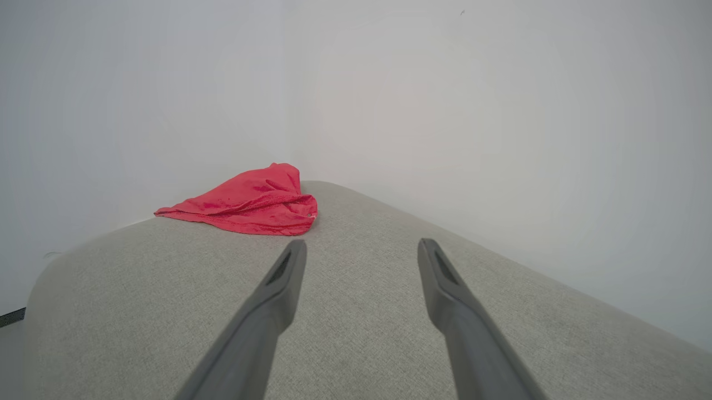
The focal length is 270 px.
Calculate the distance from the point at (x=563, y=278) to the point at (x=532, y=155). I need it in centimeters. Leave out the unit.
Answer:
23.4
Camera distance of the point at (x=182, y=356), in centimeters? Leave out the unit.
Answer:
23.7
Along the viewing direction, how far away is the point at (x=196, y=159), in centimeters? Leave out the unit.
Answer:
84.3
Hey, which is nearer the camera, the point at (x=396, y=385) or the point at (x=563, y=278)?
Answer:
point at (x=396, y=385)
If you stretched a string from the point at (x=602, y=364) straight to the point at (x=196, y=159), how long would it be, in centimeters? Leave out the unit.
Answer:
98.8
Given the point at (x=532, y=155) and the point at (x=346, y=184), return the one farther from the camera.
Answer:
point at (x=346, y=184)
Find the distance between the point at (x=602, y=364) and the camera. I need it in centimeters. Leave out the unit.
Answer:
22.8
